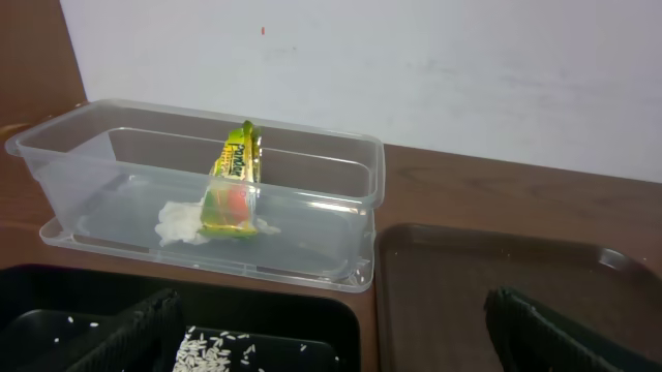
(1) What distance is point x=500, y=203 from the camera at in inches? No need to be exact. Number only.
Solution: 19
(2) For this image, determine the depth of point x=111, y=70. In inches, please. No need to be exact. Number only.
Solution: 25
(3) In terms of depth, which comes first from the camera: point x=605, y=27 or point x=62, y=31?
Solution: point x=605, y=27
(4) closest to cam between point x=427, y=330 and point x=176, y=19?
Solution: point x=427, y=330
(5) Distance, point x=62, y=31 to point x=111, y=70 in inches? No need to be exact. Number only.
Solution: 4
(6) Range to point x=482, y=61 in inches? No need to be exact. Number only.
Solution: 21
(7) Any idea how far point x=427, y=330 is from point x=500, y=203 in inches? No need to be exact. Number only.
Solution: 10
